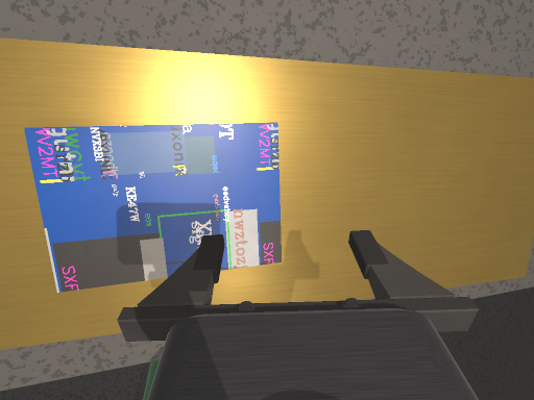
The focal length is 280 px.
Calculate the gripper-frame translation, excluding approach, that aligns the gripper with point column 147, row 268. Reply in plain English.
In its own frame, the gripper should go toward point column 147, row 268 by 11 centimetres left and 8 centimetres down.
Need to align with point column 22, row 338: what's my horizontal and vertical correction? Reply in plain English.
For a straight-on approach to point column 22, row 338, shift the end effector 21 centimetres left and 13 centimetres down.
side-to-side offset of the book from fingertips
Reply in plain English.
With respect to the gripper tips, the lateral displacement of the book is 10 centimetres left.
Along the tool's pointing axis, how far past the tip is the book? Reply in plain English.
Moving straight along its axis, the tool tip reaches the level of the book after 9 centimetres.
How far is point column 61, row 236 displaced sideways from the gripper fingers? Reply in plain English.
Lining my fingers up with point column 61, row 236 takes a sideways move of 16 centimetres left.
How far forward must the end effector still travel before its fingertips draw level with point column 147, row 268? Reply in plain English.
Moving straight along its axis, the tool tip reaches the level of point column 147, row 268 after 7 centimetres.
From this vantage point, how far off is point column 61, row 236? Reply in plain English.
Relative to the camera, point column 61, row 236 sits at a depth of 21 centimetres.
